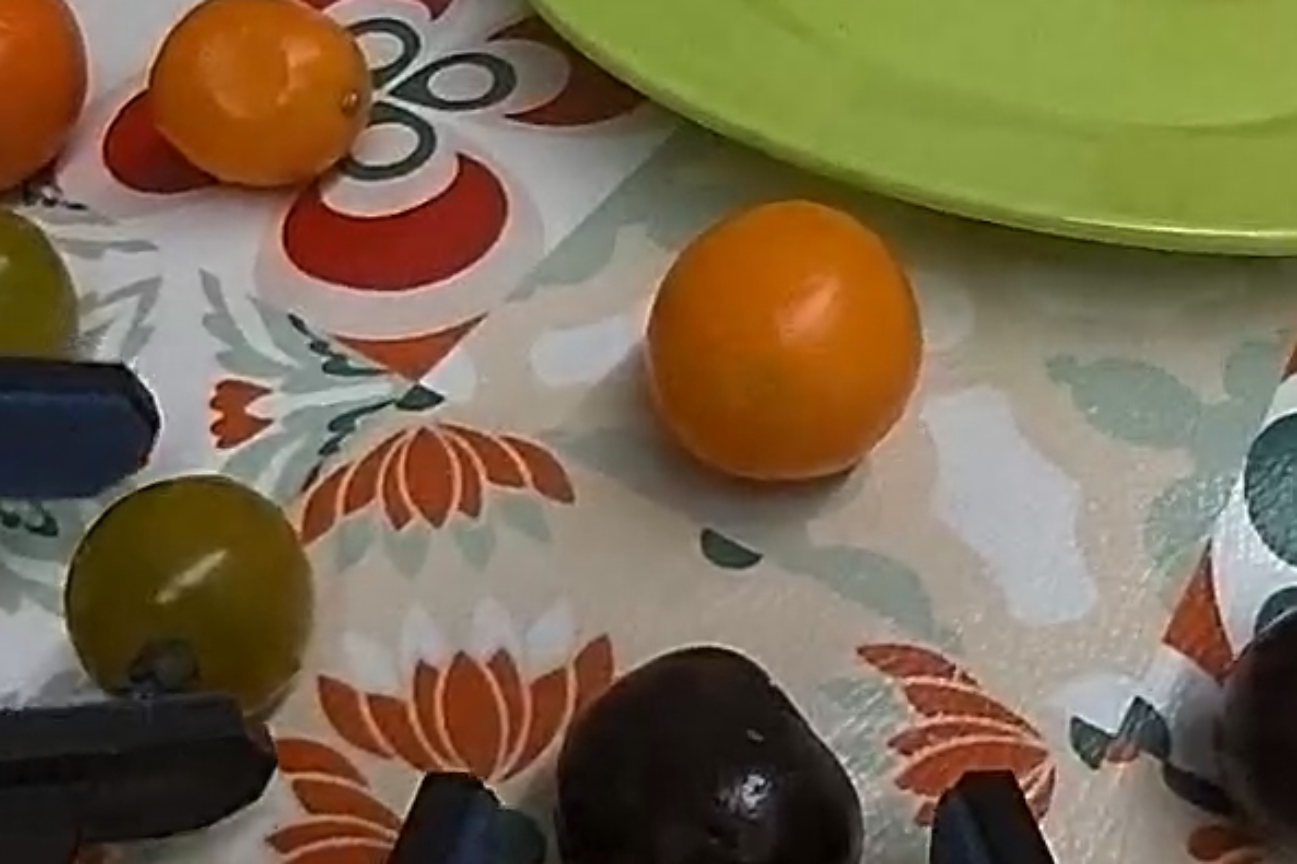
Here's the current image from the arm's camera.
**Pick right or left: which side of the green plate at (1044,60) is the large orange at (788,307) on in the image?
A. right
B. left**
B

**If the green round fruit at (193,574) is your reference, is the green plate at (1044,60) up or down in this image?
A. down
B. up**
B

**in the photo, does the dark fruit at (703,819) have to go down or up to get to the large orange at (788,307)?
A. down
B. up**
B

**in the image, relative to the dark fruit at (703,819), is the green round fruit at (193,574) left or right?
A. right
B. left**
B

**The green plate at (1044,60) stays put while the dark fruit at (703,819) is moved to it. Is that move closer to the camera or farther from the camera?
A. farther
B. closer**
A

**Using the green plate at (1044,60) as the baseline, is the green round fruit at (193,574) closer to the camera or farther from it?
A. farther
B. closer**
B

